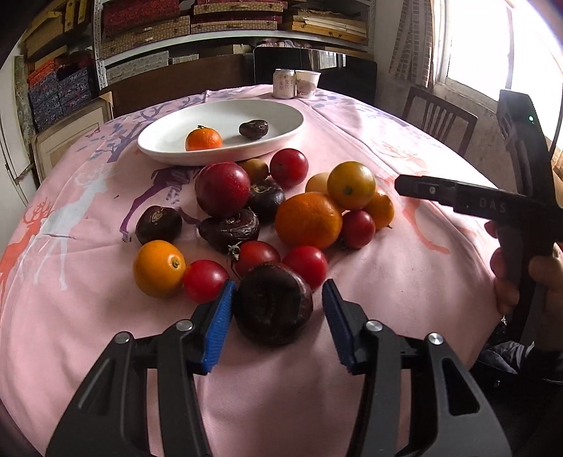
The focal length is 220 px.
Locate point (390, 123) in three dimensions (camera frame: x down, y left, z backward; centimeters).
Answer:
(-25.3, -26.2, -40.9)

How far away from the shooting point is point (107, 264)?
14.3cm

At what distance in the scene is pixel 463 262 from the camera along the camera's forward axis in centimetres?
13.8

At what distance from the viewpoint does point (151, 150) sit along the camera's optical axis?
8.23 inches

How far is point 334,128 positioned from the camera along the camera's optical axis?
35.8 cm

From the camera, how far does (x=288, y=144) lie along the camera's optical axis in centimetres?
29.5

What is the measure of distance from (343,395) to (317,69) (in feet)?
5.074

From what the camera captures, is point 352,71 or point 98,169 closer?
point 98,169

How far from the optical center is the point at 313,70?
43.33 inches

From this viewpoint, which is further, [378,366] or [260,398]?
[260,398]

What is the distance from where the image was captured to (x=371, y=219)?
155 millimetres

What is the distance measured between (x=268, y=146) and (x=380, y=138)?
23.7 centimetres

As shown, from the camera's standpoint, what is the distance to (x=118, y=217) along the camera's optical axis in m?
0.184

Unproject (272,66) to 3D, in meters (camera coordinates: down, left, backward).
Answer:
(-0.977, 0.033, -1.006)

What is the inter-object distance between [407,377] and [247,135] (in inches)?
12.45

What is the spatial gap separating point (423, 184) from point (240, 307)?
158 millimetres

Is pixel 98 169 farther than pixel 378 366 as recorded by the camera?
Yes

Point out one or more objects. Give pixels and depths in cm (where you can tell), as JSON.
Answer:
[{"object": "dark fruit", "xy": [272, 304], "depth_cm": 10.1}, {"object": "white plate", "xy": [225, 155], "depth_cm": 21.4}, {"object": "window", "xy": [492, 38]}]
